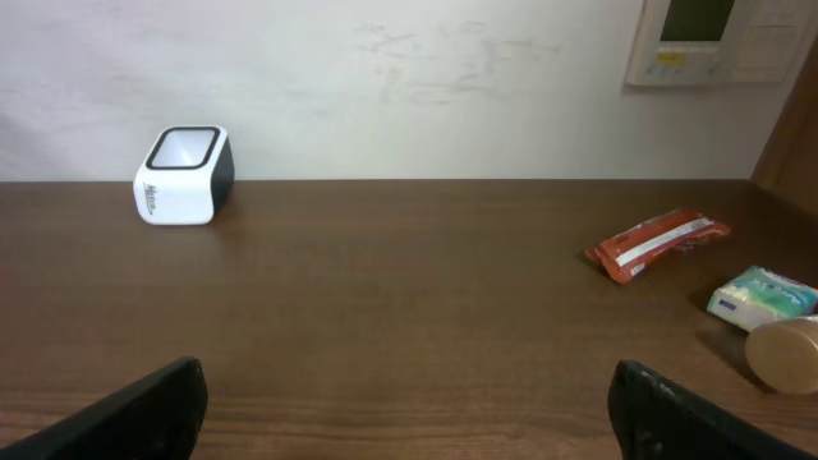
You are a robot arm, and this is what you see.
the green packet L/R of the gripper:
Right
remaining fingertip advance to the green packet:
0.215 metres
